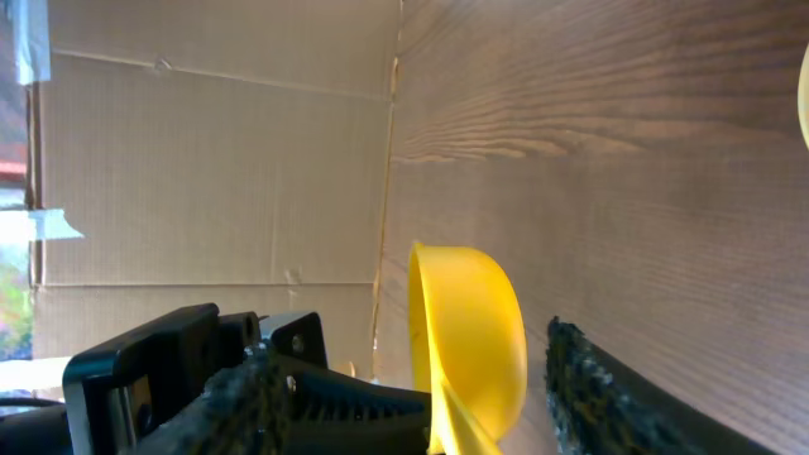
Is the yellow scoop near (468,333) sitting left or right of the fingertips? Right.
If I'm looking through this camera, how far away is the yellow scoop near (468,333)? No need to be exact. The camera is 113 mm from the yellow scoop near (468,333).
